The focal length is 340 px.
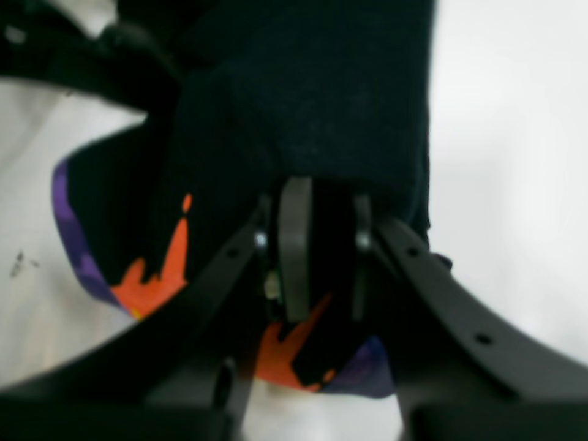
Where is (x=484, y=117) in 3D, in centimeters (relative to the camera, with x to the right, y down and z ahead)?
(8.9, -4.8, 14.8)

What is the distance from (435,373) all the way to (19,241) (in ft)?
0.75

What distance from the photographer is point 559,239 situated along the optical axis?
12.4 centimetres

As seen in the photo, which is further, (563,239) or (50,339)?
(50,339)

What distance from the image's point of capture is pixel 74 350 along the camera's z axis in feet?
0.55

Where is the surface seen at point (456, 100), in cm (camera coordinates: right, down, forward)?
(7.8, -5.8, 15.5)

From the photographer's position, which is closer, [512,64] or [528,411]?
[528,411]

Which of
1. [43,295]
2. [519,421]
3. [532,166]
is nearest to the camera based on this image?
[519,421]

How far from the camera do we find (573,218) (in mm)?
124

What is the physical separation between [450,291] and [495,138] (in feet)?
0.36

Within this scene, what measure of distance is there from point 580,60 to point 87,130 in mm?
270

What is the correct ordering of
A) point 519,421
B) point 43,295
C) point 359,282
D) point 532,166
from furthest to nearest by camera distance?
point 43,295 → point 532,166 → point 359,282 → point 519,421

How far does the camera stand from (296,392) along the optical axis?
0.439 feet

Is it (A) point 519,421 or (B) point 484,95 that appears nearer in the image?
(A) point 519,421

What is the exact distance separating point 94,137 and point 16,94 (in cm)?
8.8

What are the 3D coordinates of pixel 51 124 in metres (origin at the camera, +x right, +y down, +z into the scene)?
(-0.153, -0.061, 0.227)

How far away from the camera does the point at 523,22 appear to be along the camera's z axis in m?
0.16

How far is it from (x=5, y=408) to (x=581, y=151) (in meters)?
0.19

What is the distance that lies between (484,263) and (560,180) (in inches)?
1.92

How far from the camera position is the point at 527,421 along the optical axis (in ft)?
0.12

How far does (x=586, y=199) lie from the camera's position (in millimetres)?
125

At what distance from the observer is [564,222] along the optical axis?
0.410ft

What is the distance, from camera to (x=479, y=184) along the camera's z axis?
13.9cm
